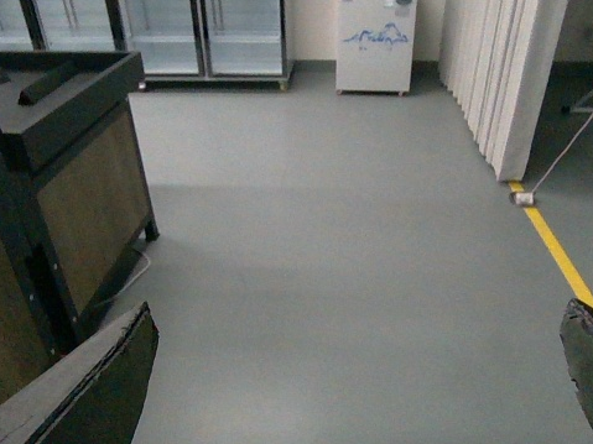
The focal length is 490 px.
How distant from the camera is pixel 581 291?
1.336 meters

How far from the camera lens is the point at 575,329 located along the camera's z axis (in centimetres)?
9.5

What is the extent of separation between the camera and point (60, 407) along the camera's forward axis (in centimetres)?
7.2

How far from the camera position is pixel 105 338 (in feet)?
0.286

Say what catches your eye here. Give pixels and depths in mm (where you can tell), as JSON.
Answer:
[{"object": "dark wooden display stand", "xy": [61, 184], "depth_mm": 1158}, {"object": "small chest freezer", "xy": [375, 30]}]
